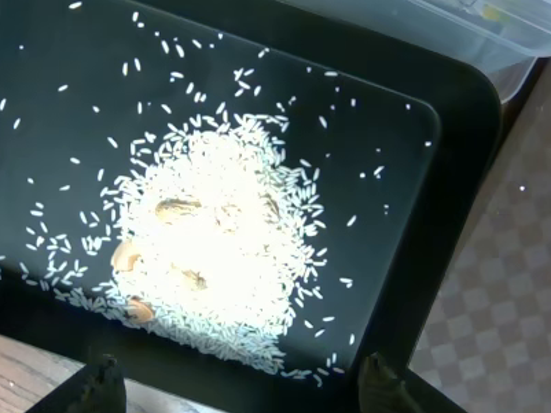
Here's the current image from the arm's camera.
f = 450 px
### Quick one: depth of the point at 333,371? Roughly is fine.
25 centimeters.

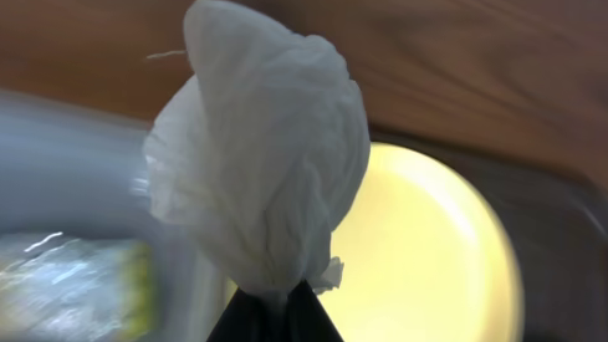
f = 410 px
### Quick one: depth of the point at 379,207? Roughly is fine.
28 centimeters.

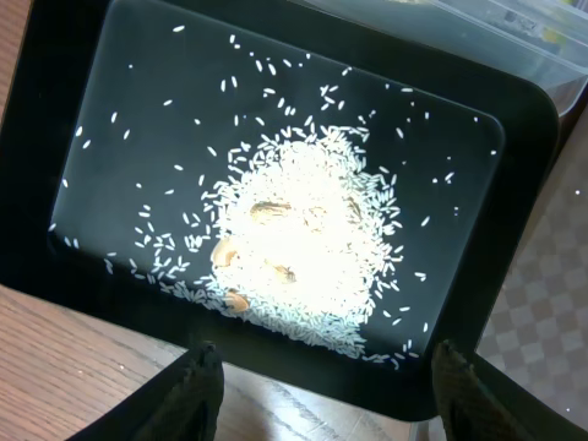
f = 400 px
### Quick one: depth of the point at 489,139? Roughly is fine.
22 centimeters.

